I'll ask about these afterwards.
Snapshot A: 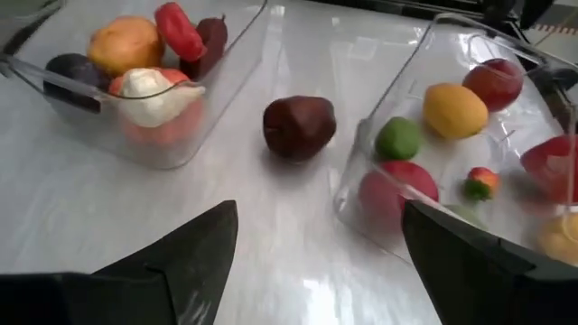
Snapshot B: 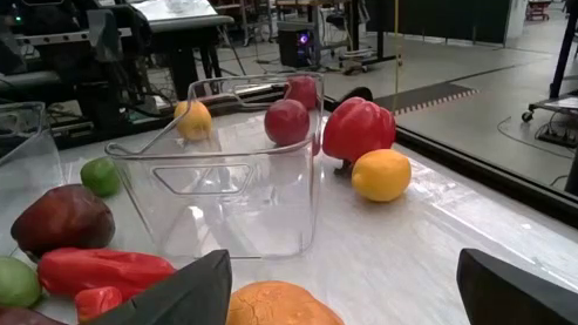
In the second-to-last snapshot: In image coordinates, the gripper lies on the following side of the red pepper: right.
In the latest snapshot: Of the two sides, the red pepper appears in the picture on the left.
